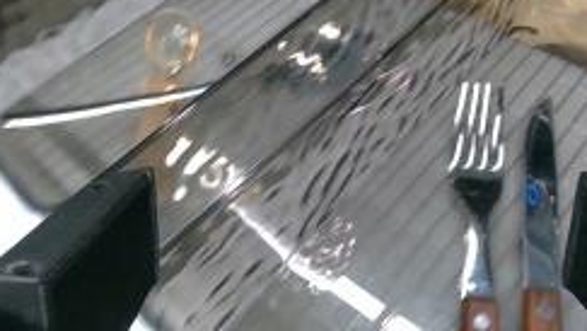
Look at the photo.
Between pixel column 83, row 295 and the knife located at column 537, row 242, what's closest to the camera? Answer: Pixel column 83, row 295.
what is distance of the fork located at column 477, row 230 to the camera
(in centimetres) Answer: Roughly 23 cm.
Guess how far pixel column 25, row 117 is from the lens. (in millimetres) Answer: Roughly 294 mm.
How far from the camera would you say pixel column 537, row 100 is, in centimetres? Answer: Roughly 27 cm.
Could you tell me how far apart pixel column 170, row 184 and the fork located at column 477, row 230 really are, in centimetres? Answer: Roughly 13 cm.
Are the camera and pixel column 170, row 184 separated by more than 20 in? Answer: No.
